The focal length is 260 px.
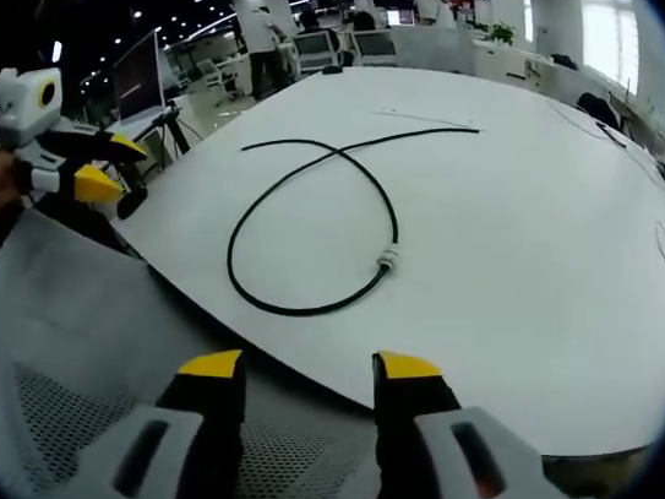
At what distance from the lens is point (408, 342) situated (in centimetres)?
22.6

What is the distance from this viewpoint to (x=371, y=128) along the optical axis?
0.515 m

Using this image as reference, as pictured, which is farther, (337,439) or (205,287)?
(205,287)

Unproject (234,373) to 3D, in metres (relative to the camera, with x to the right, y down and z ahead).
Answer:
(-0.036, 0.047, 0.084)

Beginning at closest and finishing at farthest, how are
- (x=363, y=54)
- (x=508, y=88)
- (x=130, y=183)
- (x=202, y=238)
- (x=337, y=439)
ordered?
(x=337, y=439)
(x=202, y=238)
(x=130, y=183)
(x=508, y=88)
(x=363, y=54)

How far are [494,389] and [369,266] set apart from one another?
19.0 centimetres

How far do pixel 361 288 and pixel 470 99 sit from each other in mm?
699

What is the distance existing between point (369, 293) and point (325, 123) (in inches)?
18.11

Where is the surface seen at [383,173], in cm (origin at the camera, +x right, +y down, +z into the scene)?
(8.4, -12.1, 39.7)

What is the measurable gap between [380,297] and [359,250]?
0.067 meters

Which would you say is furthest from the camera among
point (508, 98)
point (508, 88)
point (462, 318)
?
point (508, 88)

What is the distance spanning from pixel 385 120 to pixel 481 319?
0.475m

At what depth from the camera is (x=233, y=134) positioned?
2.081ft

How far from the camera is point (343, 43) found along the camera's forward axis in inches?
92.28

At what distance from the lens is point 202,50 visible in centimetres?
375.7

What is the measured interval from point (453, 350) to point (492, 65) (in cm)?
308.6

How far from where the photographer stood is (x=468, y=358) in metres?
0.203

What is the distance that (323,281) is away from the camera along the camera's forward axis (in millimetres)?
286

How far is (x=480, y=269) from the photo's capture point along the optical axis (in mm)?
261

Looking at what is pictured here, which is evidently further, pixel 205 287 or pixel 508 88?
pixel 508 88

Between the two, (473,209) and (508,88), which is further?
(508,88)

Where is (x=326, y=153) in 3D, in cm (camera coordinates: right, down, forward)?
(-1.0, -18.0, 46.5)

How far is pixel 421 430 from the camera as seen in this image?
5.4cm
